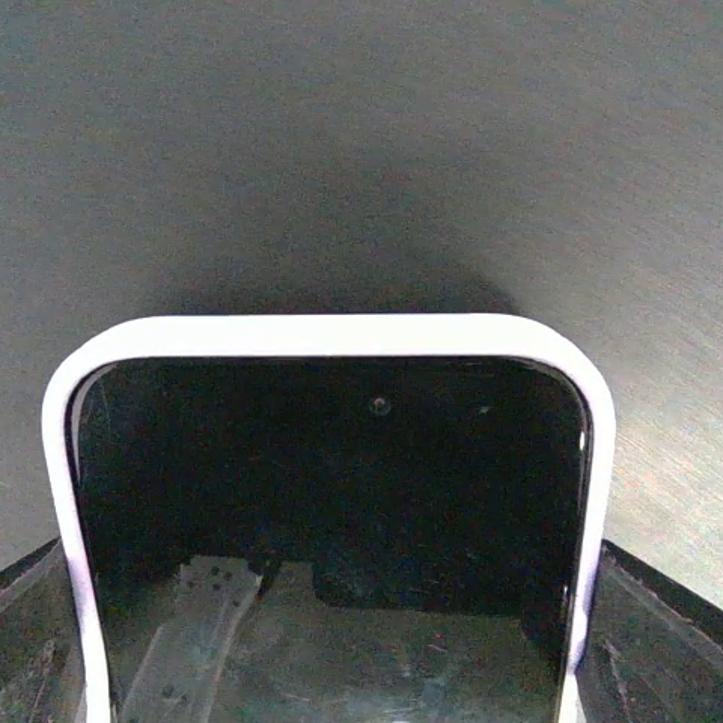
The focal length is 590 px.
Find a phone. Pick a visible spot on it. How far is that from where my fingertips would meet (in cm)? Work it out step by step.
Where the fingertips would meet: at (331, 570), depth ≈ 9.6 cm
Phone: at (330, 518), depth ≈ 8.1 cm
Forward = object depth − fingertip depth = 8.1 − 9.6 = -1.5 cm
Right of the fingertips ≈ 0.0 cm
Down from the fingertips ≈ -1.2 cm
Total distance = √(forward² + right² + down²) = √((-1.5)² + 0.0² + (-1.2)²) = 1.9 cm
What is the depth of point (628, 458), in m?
0.10
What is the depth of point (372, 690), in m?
0.09
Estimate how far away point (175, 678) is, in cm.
8.5
